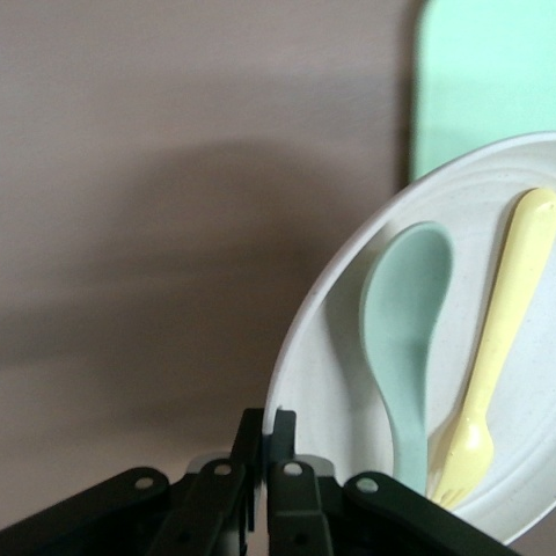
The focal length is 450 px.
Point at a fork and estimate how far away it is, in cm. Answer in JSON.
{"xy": [536, 219], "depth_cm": 17.8}
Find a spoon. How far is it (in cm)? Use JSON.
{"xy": [407, 280], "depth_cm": 15.9}
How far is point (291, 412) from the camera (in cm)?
15.6
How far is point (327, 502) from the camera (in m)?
0.113
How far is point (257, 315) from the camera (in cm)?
28.6
